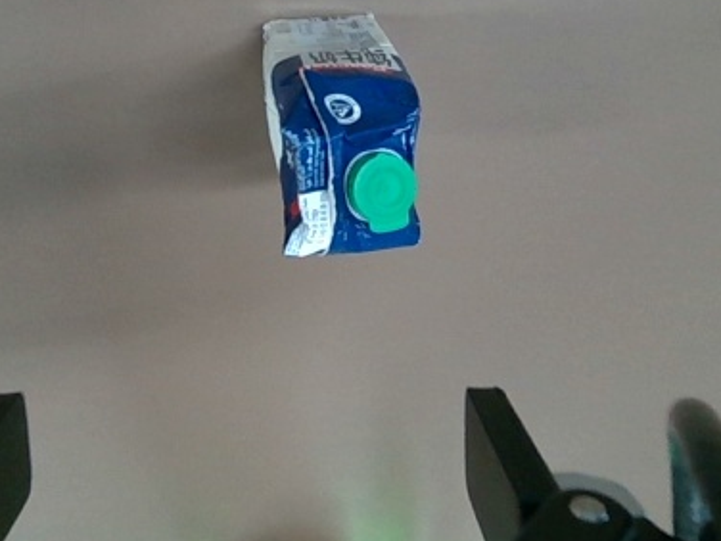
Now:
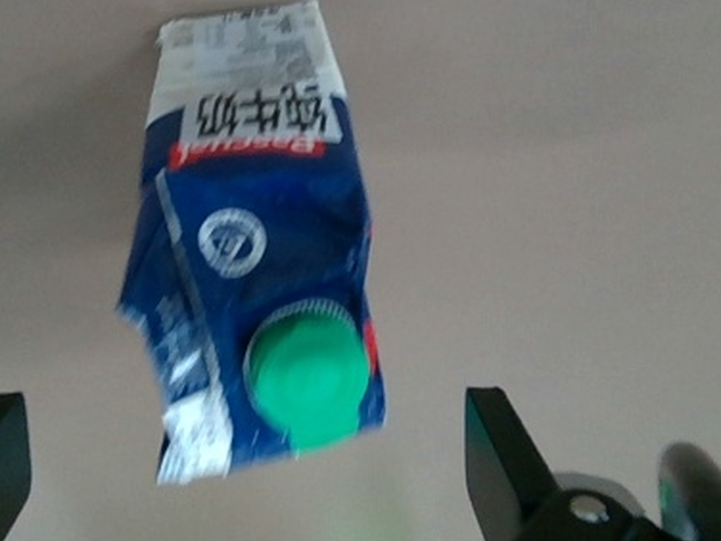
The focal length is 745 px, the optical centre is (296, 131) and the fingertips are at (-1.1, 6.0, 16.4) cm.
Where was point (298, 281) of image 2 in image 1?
[379, 130]
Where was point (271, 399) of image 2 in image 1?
[360, 196]
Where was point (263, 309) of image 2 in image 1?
[358, 147]
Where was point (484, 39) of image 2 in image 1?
[491, 51]
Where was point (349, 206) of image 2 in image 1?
[408, 98]
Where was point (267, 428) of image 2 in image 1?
[355, 219]
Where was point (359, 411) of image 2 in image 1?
[408, 215]
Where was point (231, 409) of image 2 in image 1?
[336, 201]
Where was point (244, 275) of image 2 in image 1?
[350, 123]
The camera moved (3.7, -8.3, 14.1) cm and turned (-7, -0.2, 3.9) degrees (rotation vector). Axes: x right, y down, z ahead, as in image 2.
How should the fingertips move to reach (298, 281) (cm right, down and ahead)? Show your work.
Same point in image 1: (379, 130)
Lens distortion: small
Without the rotation = (379, 130) rotated by (7, 0.2, -3.9) degrees = (379, 33)
Parallax in y = 33 - 281 = -248 px
Pixels from centre = 33 - 131 = -98 px
Depth = (focal length · move down - pixels from centre · move ahead) / parallax = (745 · (-8.3) - (-98) · 14.1) / (-248) = (-6183.5 - (-1381.8)) / (-248) = -4801.7 / (-248) = 19.4 cm
Right of the camera = (x - centre x) · depth / focal length = (298 - 296) · 19.4 / 745 = 0.1 cm
Down from the camera = (y - centre y) · depth / focal length = (281 - 131) · 19.4 / 745 = 3.9 cm
From the fingertips = (right, down, depth) - fingertips = (0.1, 3.9, 19.4) - (-1.1, 6.0, 16.4) = (1.2, -2.1, 3.0) cm
Between the fingers? no
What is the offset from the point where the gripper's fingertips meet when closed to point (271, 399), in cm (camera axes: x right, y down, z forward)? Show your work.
Same point in image 1: (360, 196)
Lens distortion: small
Without the rotation = (360, 196) rotated by (7, 0.2, -3.9) degrees = (364, 100)
Parallax in y = 100 - 399 = -299 px
Pixels from centre = 100 - 131 = -31 px
Depth = (focal length · move down - pixels from centre · move ahead) / parallax = (745 · (-8.3) - (-31) · 14.1) / (-299) = (-6183.5 - (-437.1)) / (-299) = -5746.4 / (-299) = 19.2 cm
Right of the camera = (x - centre x) · depth / focal length = (271 - 296) · 19.2 / 745 = -0.6 cm
Down from the camera = (y - centre y) · depth / focal length = (399 - 131) · 19.2 / 745 = 6.9 cm
From the fingertips = (right, down, depth) - fingertips = (-0.6, 6.9, 19.2) - (-1.1, 6.0, 16.4) = (0.5, 0.9, 2.8) cm
Between the fingers? no
